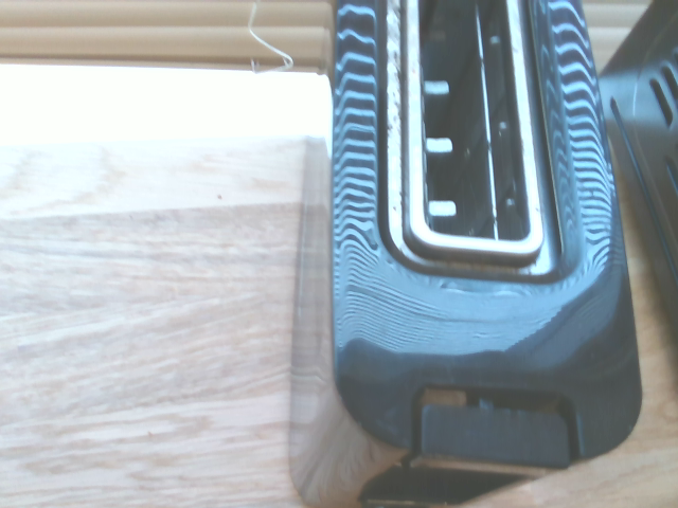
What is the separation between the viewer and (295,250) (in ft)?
1.09

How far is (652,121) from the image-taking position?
33.6 centimetres

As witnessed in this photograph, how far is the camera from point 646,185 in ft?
1.13

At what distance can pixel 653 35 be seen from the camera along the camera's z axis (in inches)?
12.89

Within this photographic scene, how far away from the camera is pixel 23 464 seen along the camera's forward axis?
0.28 meters

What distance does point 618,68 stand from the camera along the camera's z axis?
356 millimetres
